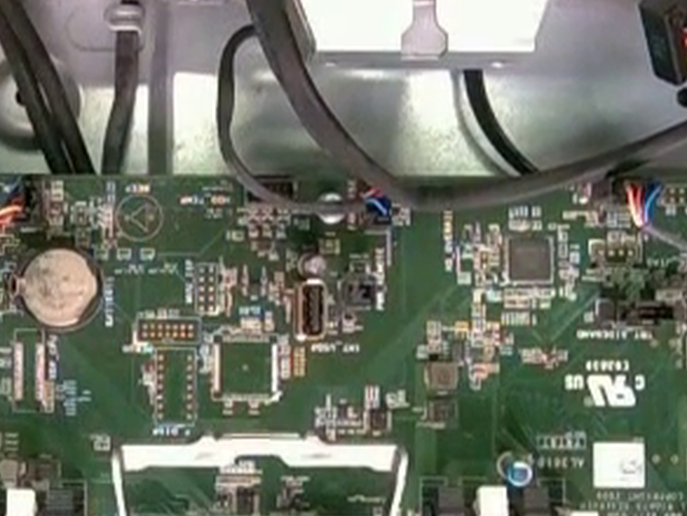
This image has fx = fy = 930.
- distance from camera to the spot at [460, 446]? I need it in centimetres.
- The spot at [460, 446] sits 24.8 centimetres from the camera.
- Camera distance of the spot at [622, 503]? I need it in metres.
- In camera coordinates, the spot at [622, 503] has a depth of 0.252 metres.
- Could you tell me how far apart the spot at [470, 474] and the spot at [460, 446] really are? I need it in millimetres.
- The estimated distance from the spot at [460, 446] to the spot at [470, 474] is 8 millimetres.
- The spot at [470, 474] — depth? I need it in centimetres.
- The spot at [470, 474] lies at roughly 24.7 centimetres from the camera.
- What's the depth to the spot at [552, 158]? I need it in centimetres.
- Seen from the camera, the spot at [552, 158] lies at a depth of 27.0 centimetres.
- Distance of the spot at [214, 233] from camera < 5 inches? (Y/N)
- N
